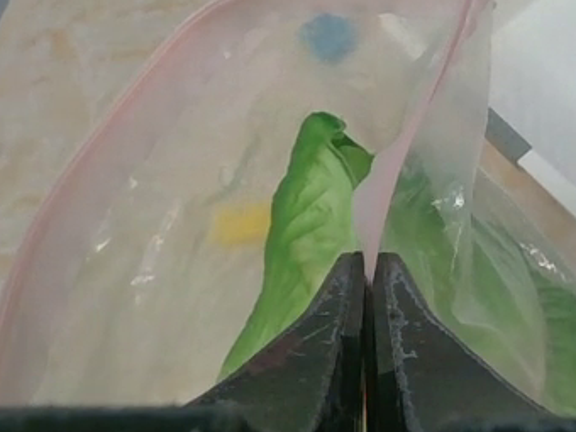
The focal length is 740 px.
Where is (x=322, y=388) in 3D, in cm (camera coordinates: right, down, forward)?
(0.4, 1.9, 8.2)

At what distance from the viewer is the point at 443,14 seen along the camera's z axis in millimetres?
185

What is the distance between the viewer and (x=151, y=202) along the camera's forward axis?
210mm

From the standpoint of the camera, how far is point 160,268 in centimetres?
21.0

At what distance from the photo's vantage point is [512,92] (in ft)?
1.512

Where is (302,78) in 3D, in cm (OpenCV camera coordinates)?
(0.5, -3.9, 20.7)

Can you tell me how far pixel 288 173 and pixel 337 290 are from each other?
0.306 feet

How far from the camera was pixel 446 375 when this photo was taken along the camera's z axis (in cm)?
8.5

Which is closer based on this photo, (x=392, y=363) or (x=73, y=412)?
(x=73, y=412)

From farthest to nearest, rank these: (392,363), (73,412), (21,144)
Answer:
(21,144), (392,363), (73,412)

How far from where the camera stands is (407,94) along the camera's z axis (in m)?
0.201

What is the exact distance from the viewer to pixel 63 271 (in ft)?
0.688

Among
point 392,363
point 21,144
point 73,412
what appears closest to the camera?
point 73,412

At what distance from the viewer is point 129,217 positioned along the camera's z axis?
0.210 meters

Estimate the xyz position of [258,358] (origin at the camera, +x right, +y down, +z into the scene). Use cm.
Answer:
(-0.3, 1.8, 9.4)

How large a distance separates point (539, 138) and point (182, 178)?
0.296 m

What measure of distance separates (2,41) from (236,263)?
2.083 feet

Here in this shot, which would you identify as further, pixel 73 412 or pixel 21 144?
pixel 21 144

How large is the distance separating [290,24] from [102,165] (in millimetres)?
63

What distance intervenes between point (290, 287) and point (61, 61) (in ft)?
1.872

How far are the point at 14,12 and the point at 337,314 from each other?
2.486 ft

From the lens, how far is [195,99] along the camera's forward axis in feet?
0.676
